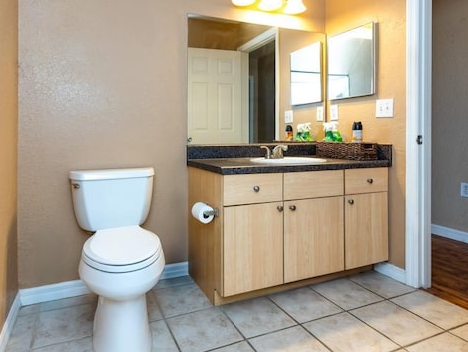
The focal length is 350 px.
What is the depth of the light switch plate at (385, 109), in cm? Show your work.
Edges: (384, 98), (384, 118)
Real size ≈ 11.6 cm
Apparent size = 118 - 98 = 20 px
Distance = focal length × real size / apparent size = 350 × 11.6 / 20 = 203.0 cm
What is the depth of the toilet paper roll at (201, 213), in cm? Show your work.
Edges: (191, 206), (213, 218)
Real size ≈ 12.4 cm
Apparent size = √((213 - 191)² + (218 - 206)²) = 25 px
Distance = focal length × real size / apparent size = 350 × 12.4 / 25 = 173.6 cm
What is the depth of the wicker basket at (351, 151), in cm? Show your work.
Edges: (316, 150), (377, 152)
Real size ≈ 38.3 cm
Apparent size = √((377 - 316)² + (152 - 150)²) = 61 px
Distance = focal length × real size / apparent size = 350 × 38.3 / 61 = 219.8 cm
